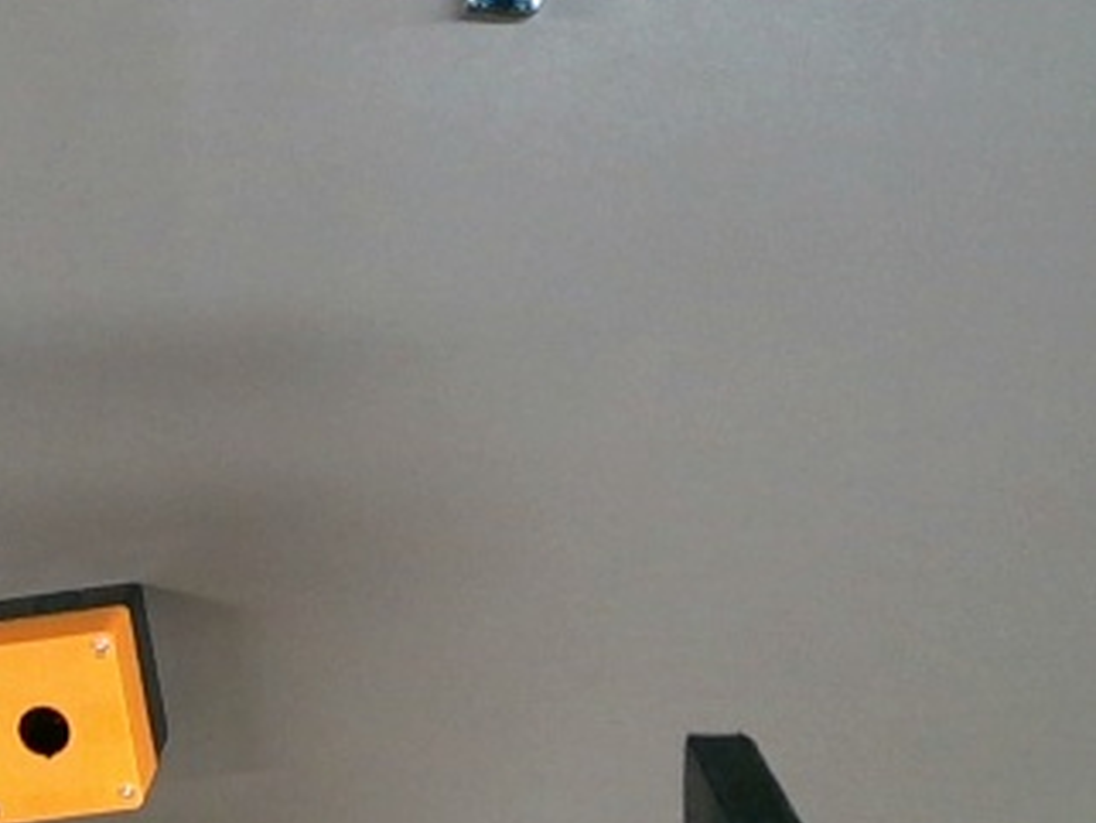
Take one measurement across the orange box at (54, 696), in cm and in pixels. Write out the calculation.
True span ~ 9.1 cm
Opposite edges: (38, 598), (74, 814)
Span in the image = sqrt((74 - 38)**2 + (814 - 598)**2) = 219 px
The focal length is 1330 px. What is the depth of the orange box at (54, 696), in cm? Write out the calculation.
Distance from the camera = focal length * true span / span in the image = 1330 * 9.1 / 219 = 55.3 cm
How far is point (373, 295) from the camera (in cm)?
58.6
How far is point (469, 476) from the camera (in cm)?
59.4
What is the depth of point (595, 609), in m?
0.60
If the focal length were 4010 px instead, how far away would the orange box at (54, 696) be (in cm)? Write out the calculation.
Distance from the camera = focal length * true span / span in the image = 4010 * 9.1 / 219 = 166.6 cm
